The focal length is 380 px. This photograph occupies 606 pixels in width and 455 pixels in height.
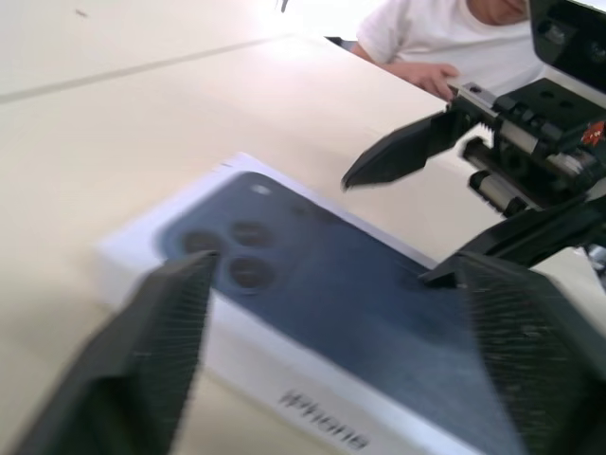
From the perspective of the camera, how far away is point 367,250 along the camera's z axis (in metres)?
0.18

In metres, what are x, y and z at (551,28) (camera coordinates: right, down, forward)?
(0.099, -0.080, 0.147)

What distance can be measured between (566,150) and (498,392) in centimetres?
12.0

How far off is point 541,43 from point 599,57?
22 mm

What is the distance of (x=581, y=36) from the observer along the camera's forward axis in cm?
14.0

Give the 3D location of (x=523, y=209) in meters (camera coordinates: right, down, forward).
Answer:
(0.103, -0.009, 0.173)

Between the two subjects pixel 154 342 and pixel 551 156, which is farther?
pixel 551 156

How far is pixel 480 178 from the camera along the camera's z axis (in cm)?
18.9

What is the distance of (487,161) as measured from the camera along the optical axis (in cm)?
18.7

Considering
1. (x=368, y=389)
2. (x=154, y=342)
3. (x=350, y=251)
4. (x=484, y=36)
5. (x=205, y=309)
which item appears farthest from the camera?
(x=484, y=36)

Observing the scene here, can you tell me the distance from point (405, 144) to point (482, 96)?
0.04 metres

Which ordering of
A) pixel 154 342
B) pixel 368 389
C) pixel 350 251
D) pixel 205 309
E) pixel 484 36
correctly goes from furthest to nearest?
pixel 484 36 → pixel 350 251 → pixel 368 389 → pixel 205 309 → pixel 154 342

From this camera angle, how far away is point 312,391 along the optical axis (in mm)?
122

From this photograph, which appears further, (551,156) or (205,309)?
(551,156)

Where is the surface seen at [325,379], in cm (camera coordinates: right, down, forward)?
(0.7, 4.9, 12.1)

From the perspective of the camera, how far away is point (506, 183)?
0.591 ft

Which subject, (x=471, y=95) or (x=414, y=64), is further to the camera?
(x=414, y=64)

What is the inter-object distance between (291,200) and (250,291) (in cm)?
6.5

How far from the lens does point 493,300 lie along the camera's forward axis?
3.31 inches

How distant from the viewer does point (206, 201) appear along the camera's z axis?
0.535 feet

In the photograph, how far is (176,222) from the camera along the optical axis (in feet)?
0.48

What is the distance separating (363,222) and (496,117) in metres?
0.08
